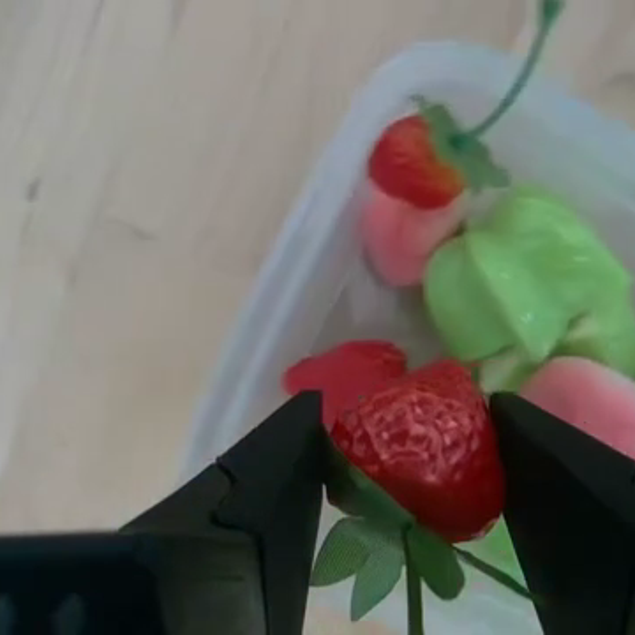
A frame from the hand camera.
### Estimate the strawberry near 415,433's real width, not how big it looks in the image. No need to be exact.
Approx. 2 centimetres

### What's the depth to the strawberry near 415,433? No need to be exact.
Approx. 9 centimetres

